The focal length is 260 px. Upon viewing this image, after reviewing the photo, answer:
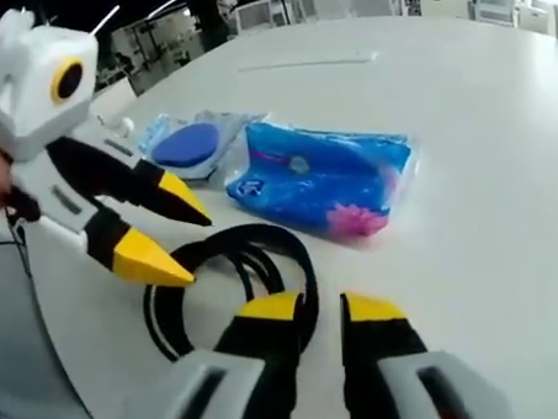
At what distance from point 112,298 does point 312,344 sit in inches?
6.84

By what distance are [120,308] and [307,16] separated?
8.710 feet

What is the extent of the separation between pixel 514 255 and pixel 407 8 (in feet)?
10.034

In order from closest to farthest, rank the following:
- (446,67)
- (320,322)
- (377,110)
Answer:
(320,322)
(377,110)
(446,67)

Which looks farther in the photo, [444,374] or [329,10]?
[329,10]

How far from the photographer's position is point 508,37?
14.30 inches

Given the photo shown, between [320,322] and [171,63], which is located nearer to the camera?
[320,322]

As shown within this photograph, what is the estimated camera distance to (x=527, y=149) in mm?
150

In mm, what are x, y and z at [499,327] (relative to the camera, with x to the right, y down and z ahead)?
(112, 69, 89)

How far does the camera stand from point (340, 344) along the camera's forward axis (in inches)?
4.74

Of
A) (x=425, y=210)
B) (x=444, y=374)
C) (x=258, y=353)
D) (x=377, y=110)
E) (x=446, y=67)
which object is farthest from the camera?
(x=446, y=67)

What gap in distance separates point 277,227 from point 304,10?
101.50 inches

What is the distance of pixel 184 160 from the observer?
0.908 ft

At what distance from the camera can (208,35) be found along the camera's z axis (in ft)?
9.598

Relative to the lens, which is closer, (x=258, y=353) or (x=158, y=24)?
(x=258, y=353)

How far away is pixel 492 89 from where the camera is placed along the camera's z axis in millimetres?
225

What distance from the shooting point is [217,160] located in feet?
0.784

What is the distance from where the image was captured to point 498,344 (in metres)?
0.084

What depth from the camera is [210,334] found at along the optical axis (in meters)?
0.145

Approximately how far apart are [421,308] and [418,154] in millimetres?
133

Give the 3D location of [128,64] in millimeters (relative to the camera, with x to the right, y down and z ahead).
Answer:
(-3348, -2876, 4183)

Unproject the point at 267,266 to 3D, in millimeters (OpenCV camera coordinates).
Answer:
(-7, 35, 156)

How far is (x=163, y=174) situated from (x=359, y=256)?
0.143 meters
